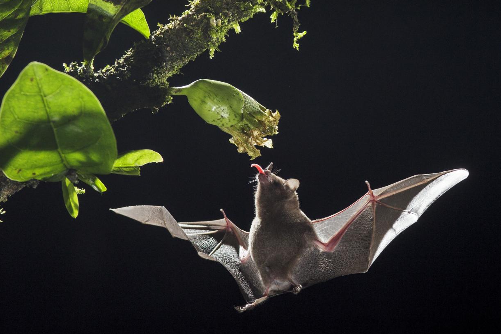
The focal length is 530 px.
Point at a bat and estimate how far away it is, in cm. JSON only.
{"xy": [304, 237], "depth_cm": 35.4}
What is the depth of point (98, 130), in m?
0.212
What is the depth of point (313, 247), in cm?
35.6
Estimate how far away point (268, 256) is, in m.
0.340
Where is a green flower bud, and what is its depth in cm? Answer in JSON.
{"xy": [232, 114], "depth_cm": 27.9}
